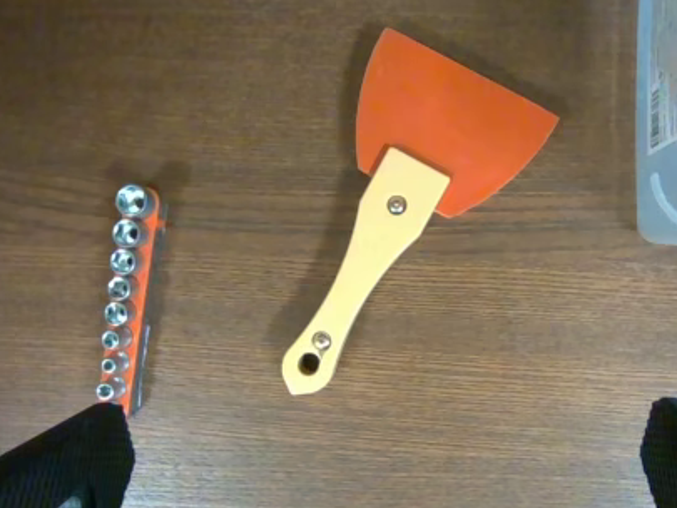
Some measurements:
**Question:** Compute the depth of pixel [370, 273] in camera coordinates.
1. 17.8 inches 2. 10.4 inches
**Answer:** 2

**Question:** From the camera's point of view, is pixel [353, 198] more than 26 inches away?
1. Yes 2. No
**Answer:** 2

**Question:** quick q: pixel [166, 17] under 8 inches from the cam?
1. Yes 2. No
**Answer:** 2

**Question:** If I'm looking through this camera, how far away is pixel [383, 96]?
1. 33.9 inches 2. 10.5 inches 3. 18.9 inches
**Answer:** 2

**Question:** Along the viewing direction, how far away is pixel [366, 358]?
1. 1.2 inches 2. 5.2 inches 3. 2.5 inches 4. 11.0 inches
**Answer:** 4

